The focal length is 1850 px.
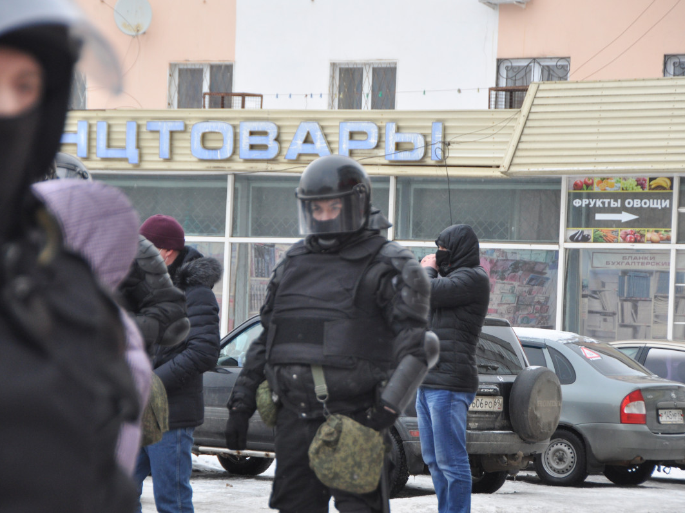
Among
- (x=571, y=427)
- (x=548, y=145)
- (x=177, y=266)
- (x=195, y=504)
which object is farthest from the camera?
(x=548, y=145)

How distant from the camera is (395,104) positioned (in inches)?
1247

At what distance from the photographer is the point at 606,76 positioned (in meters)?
29.8

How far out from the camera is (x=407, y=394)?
7.63 meters

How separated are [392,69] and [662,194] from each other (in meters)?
6.31

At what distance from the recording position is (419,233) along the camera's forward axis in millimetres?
30302

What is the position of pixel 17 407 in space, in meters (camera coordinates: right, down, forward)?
(-0.37, 0.17, 2.09)

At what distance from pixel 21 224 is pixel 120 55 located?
49 cm

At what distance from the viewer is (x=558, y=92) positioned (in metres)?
27.9

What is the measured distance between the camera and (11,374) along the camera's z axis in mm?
2107

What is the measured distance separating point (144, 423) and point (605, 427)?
1052 cm

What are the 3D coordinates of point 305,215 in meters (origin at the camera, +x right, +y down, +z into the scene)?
(-0.17, -0.19, 8.53)

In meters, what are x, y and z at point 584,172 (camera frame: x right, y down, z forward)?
(3.60, -1.26, 27.48)

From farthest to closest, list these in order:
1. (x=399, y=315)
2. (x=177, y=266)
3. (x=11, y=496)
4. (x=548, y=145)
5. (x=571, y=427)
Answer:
(x=548, y=145)
(x=571, y=427)
(x=177, y=266)
(x=399, y=315)
(x=11, y=496)

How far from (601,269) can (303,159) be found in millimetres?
5281

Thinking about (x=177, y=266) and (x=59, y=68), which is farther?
(x=177, y=266)

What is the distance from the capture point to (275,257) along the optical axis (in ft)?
103

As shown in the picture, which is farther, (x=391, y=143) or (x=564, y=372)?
(x=391, y=143)

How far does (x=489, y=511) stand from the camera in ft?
47.5

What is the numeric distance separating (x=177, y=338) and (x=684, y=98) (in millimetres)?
19693

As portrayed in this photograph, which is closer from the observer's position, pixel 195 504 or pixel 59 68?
pixel 59 68

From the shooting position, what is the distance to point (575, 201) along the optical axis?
28672 mm

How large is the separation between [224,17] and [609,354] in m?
16.2
